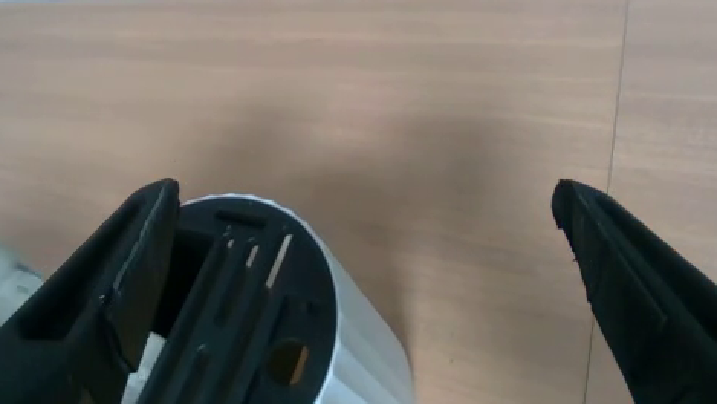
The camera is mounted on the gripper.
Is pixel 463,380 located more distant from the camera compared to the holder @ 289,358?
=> Yes
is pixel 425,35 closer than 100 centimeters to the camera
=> Yes
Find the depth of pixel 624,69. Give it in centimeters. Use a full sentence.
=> Relative to the camera, pixel 624,69 sits at a depth of 50.4 centimeters.
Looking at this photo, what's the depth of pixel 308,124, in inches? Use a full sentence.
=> In camera coordinates, pixel 308,124 has a depth of 22.3 inches.
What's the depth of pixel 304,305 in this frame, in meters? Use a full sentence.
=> The camera is separated from pixel 304,305 by 0.226 meters.
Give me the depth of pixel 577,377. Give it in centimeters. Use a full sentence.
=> Pixel 577,377 lies at roughly 36.9 centimeters from the camera.
